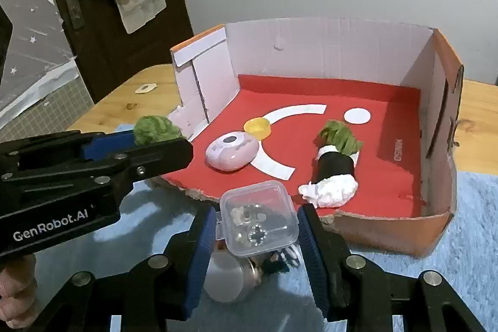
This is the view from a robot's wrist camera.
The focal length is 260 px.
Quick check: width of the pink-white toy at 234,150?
The true width of the pink-white toy at 234,150 is 5 cm.
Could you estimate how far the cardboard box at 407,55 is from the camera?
From where the picture was taken, the cardboard box at 407,55 is about 25 cm away.
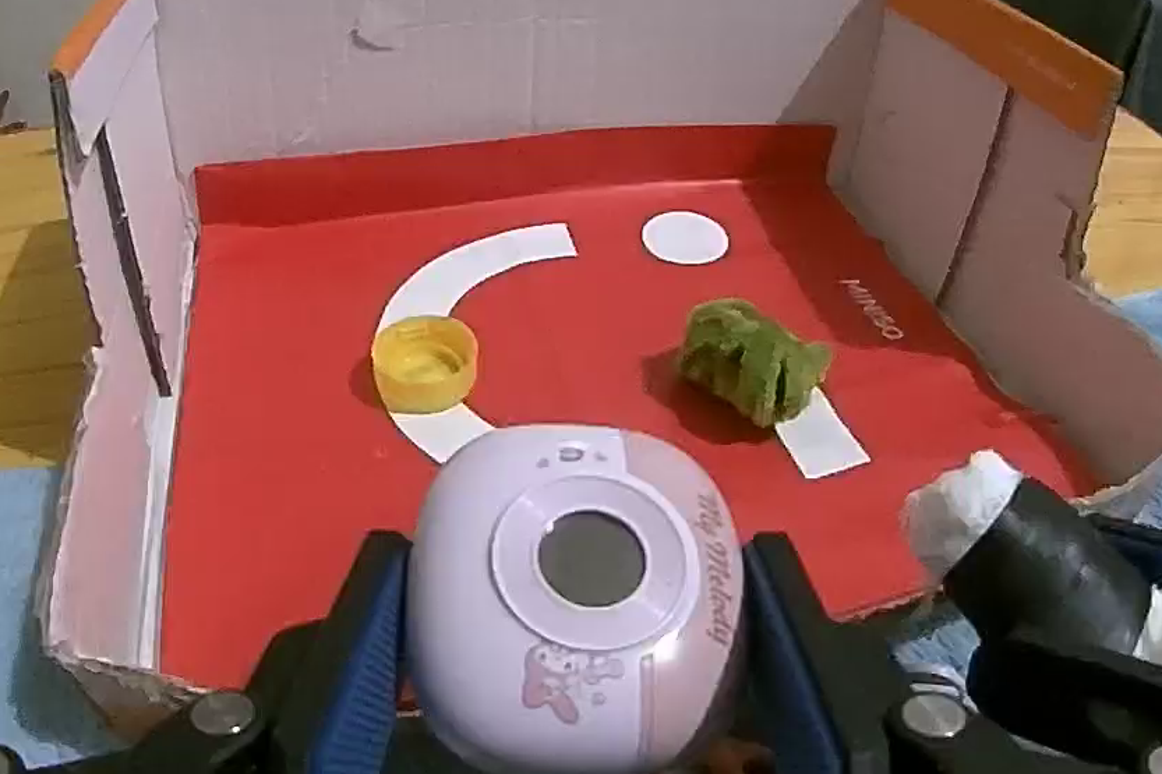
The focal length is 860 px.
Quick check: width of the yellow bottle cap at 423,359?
The true width of the yellow bottle cap at 423,359 is 3 cm.
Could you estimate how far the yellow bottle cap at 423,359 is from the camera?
From where the picture was taken, the yellow bottle cap at 423,359 is about 25 cm away.
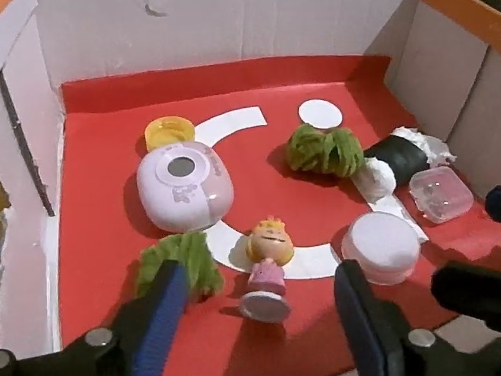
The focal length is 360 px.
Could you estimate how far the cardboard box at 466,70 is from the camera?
From where the picture was taken, the cardboard box at 466,70 is about 22 cm away.
